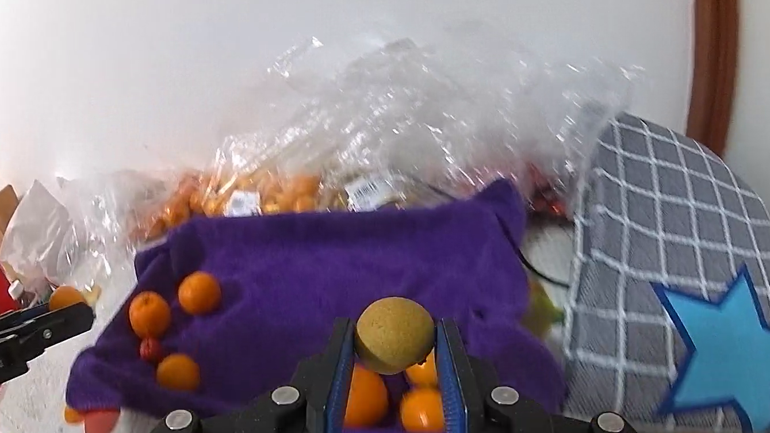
Is the yellow-green fruit at (395, 329) small enough across to fit a 5 centimeters opening? Answer: yes
Which has the larger distance to the camera, the yellow-green fruit at (395, 329) or the orange at (200, 290)? Answer: the orange
What depth would a depth sensor at the camera report for the purple towel? Use cm. No need to be exact. Answer: 32 centimeters
Roughly how far is the yellow-green fruit at (395, 329) from the purple towel at (290, 274) in the actual scene? Use cm. No need to be exact. Answer: 23 centimeters
